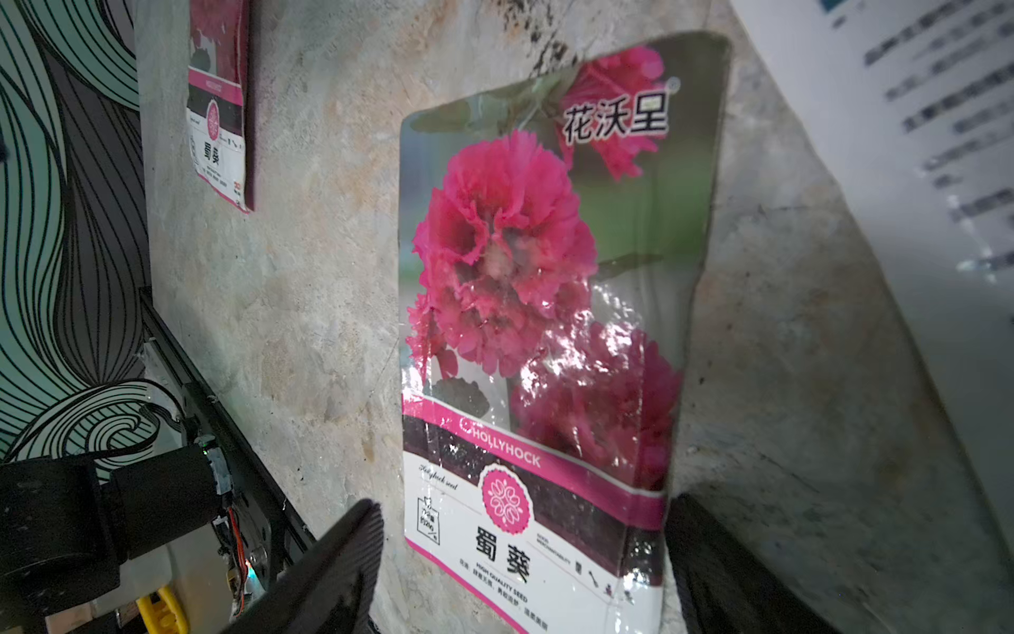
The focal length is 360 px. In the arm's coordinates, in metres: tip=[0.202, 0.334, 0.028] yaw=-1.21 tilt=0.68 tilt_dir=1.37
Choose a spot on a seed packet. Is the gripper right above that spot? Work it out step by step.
Seed packet: pixel (557, 173)
Where the gripper would land: (558, 476)
Offset right in the picture ≈ 0.000 m
Offset up in the picture ≈ 0.087 m
Picture right, in the arm's axes = (cos(yaw), sin(yaw)) = (cos(-1.21), sin(-1.21)) = (0.353, -0.936)
Picture up, in the arm's axes = (-sin(yaw), cos(yaw)) = (0.936, 0.353)
Move = offset right · picture right + offset up · picture up = 0.000 · (0.353, -0.936) + 0.087 · (0.936, 0.353) = (0.081, 0.031) m
Target = tip + move = (0.202, 0.334) + (0.081, 0.031) = (0.283, 0.365) m
Length of the move = √(0.081² + 0.031²) = 0.087 m
Lined up (within 0.02 m)? 0.087 ≥ 0.02, so no
